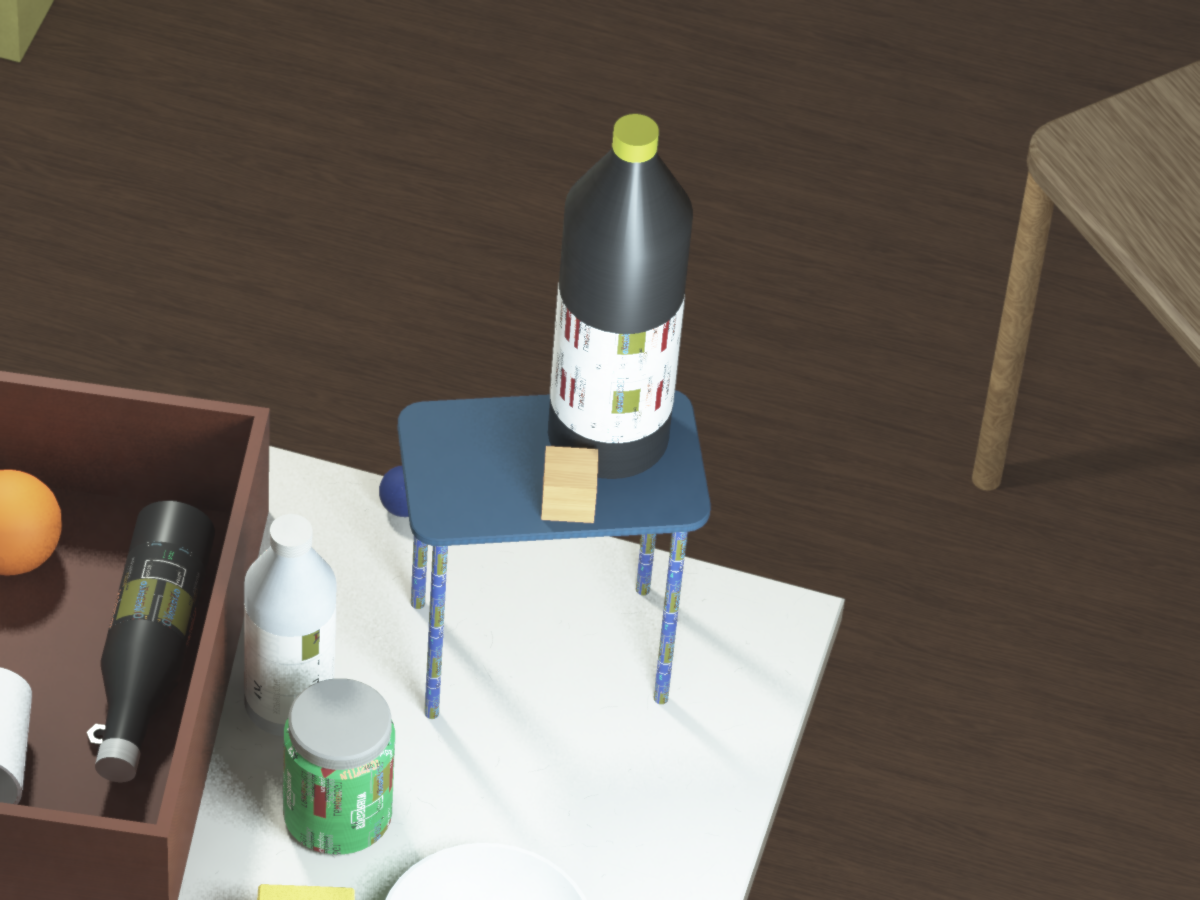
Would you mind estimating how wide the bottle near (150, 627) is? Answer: Looks like 0.2 feet.
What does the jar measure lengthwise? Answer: 0.4 feet or so.
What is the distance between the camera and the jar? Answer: 10.8 feet, roughly.
